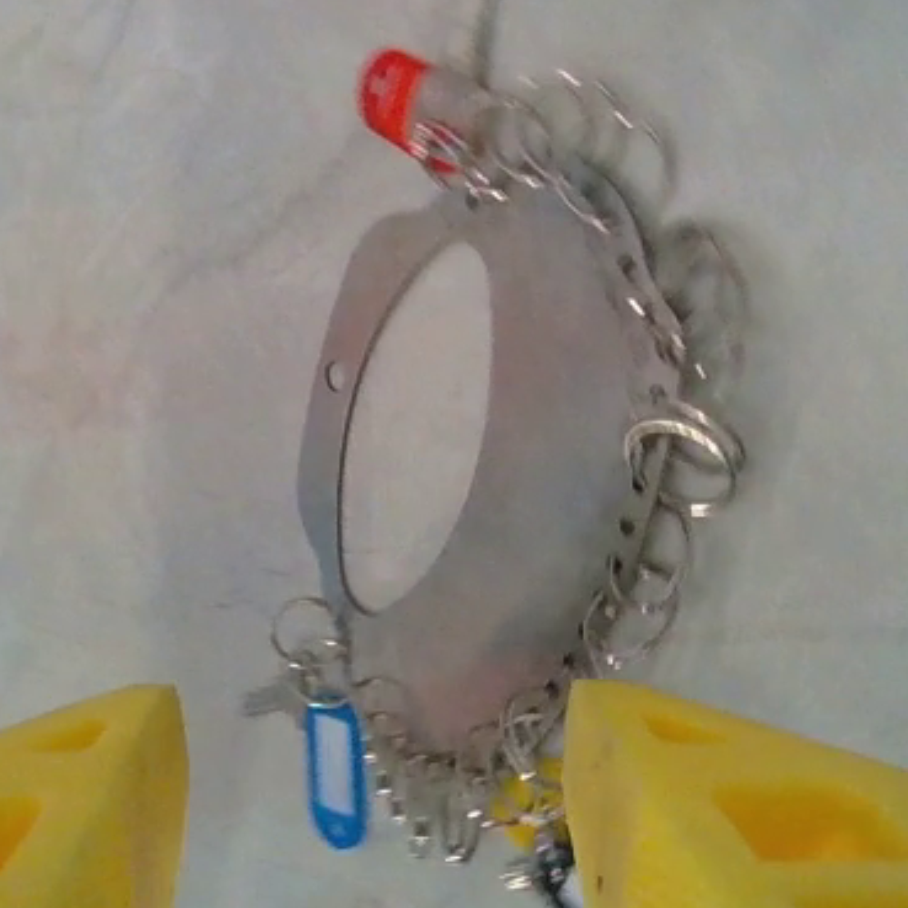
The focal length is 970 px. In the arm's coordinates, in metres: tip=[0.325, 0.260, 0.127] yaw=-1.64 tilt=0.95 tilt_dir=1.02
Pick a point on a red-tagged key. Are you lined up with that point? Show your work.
Red-tagged key: pixel (394, 89)
Going straight down, the gripper lands at: (897, 535)
Error right in the image ≈ -0.127 m
Error up in the image ≈ 0.095 m
Image right, in the arm's axes = (cos(yaw), sin(yaw)) = (cos(-1.64), sin(-1.64)) = (-0.069, -0.998)
Image up, in the arm's axes = (-sin(yaw), cos(yaw)) = (0.998, -0.069)
Move = error right × image right + error up × image up = -0.127 × (-0.069, -0.998) + 0.095 × (0.998, -0.069) = (0.104, 0.120) m
Target = tip + move = (0.325, 0.260) + (0.104, 0.120) = (0.429, 0.380) m
Length of the move = √(0.104² + 0.120²) = 0.159 m
Lined up (within 0.02 m)? 0.159 ≥ 0.02, so no
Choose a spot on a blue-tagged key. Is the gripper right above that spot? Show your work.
Blue-tagged key: pixel (333, 773)
Going straight down, the gripper lands at: (897, 535)
Error right in the image ≈ -0.164 m
Error up in the image ≈ -0.107 m
Image right, in the arm's axes = (cos(yaw), sin(yaw)) = (cos(-1.64), sin(-1.64)) = (-0.069, -0.998)
Image up, in the arm's axes = (-sin(yaw), cos(yaw)) = (0.998, -0.069)
Move = error right × image right + error up × image up = -0.164 × (-0.069, -0.998) + (-0.107) × (0.998, -0.069) = (-0.095, 0.171) m
Target = tip + move = (0.325, 0.260) + (-0.095, 0.171) = (0.230, 0.431) m
Length of the move = √((-0.095)² + 0.171²) = 0.196 m
Lined up (within 0.02 m)? 0.196 ≥ 0.02, so no
